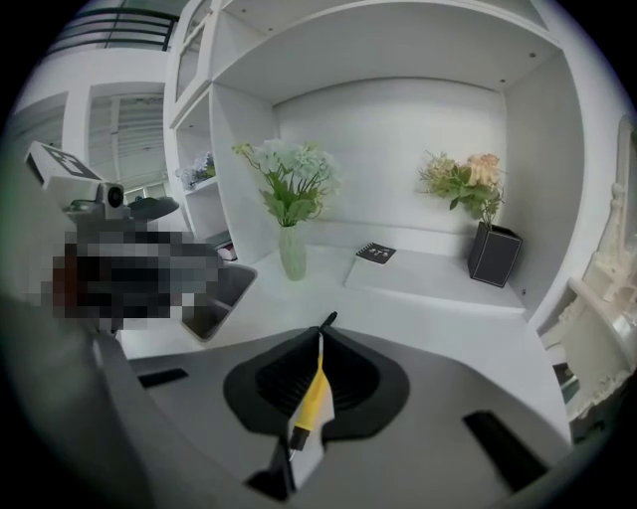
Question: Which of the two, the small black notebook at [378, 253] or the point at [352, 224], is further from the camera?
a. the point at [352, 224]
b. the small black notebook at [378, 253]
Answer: a

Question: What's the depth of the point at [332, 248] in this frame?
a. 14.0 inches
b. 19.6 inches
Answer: b

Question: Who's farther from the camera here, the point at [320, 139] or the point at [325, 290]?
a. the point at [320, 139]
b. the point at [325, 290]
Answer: a

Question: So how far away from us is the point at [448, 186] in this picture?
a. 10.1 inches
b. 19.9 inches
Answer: a

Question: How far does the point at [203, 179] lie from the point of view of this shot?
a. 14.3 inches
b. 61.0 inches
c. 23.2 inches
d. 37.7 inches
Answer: a

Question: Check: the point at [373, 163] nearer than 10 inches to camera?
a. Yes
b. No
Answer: b

